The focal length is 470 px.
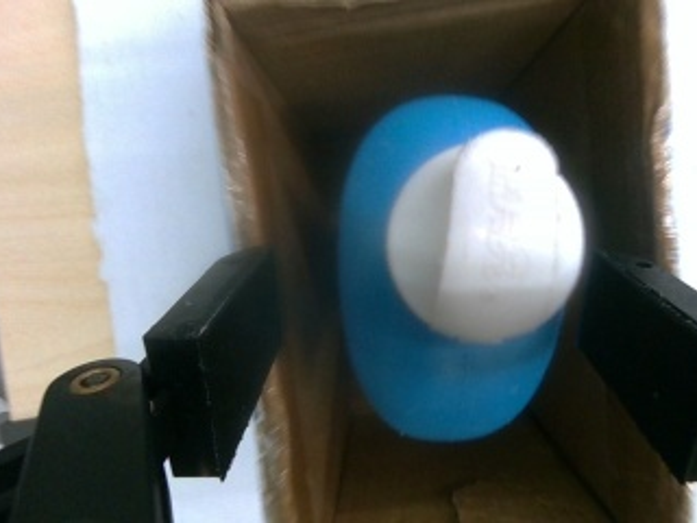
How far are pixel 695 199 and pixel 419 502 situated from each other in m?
0.229

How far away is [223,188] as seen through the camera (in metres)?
0.281

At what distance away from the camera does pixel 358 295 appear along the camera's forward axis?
4.07 inches

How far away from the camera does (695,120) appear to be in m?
0.253

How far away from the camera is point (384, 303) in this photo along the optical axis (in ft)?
0.325

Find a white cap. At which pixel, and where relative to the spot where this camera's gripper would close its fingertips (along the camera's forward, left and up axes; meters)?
(486,234), offset (-0.040, -0.003, 0.012)

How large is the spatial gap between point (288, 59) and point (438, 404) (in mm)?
99

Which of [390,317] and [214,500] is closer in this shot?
[390,317]

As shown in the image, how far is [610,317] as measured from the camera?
0.280ft

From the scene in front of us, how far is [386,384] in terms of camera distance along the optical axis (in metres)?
0.111

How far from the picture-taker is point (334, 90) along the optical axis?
0.523 ft

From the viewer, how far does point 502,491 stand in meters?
0.159

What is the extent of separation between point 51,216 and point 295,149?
0.207m

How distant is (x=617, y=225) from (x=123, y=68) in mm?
280

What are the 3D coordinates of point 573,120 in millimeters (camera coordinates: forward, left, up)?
(131, -65, 41)

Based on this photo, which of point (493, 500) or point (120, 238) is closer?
point (493, 500)

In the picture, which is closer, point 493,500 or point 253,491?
point 493,500

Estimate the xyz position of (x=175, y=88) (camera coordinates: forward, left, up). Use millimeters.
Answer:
(281, 99, 100)

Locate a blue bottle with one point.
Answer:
(434, 327)
